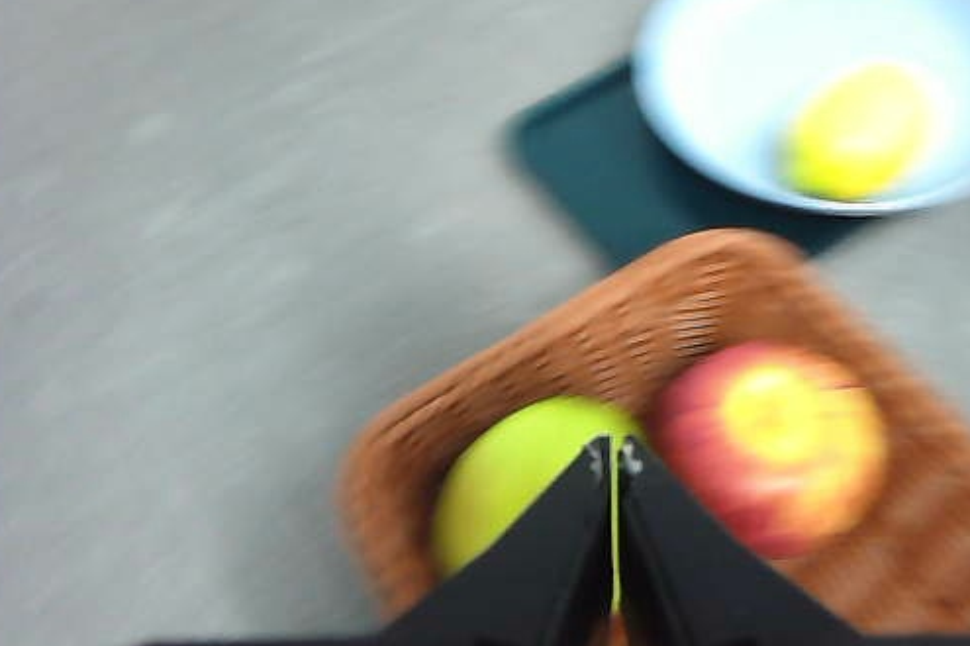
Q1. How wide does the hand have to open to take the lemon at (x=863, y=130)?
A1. I'd say 77 mm.

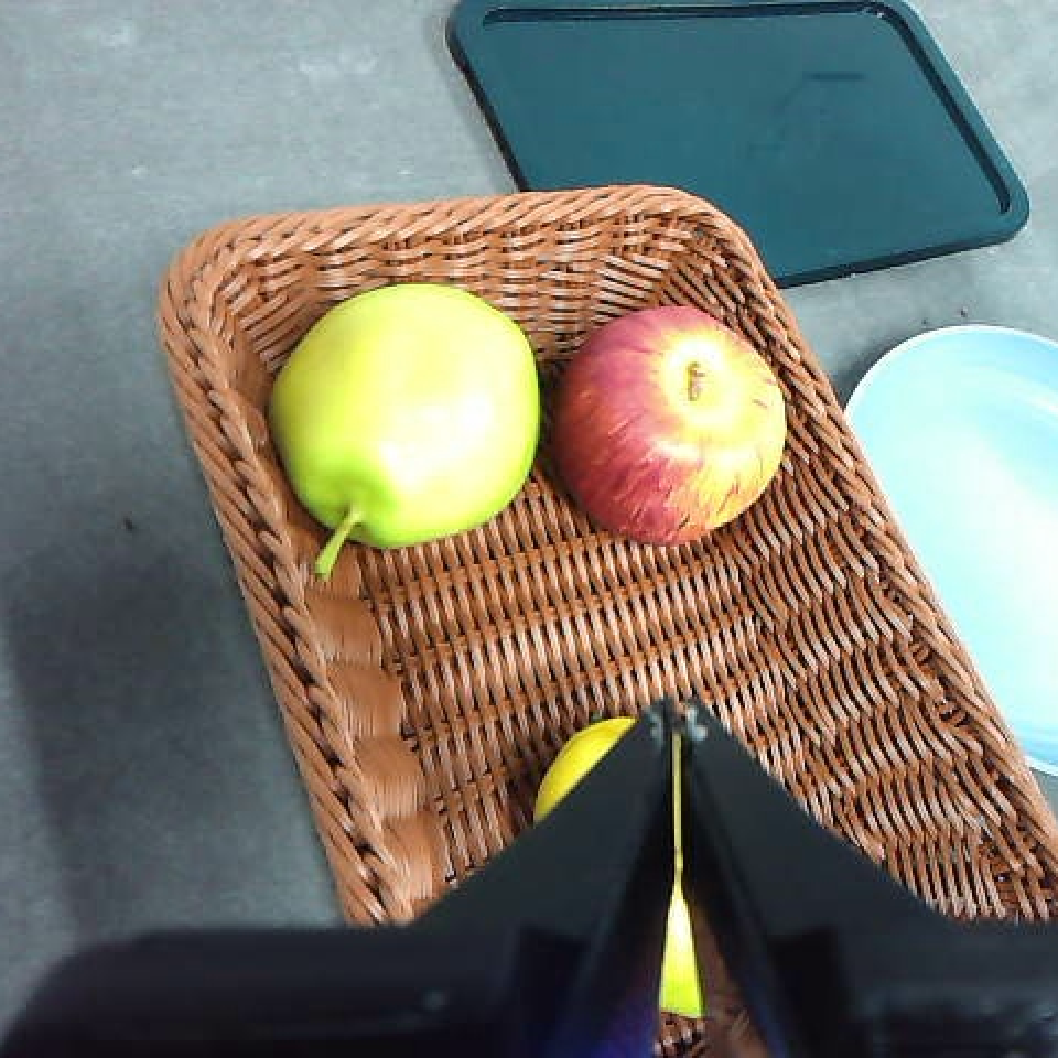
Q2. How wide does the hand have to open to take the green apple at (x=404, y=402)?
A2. I'd say 76 mm.

